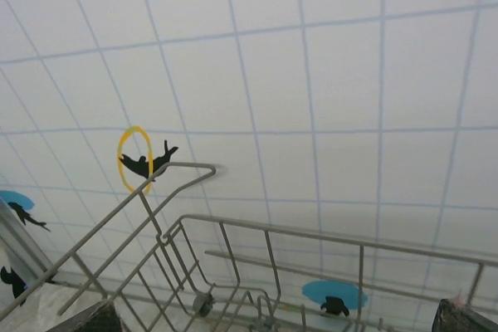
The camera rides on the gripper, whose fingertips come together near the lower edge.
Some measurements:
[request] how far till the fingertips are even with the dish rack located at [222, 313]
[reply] roughly 26.0 cm
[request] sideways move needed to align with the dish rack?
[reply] left by 7.0 cm
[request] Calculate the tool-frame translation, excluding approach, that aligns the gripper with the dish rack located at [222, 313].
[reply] left by 7.0 cm; down by 26.2 cm
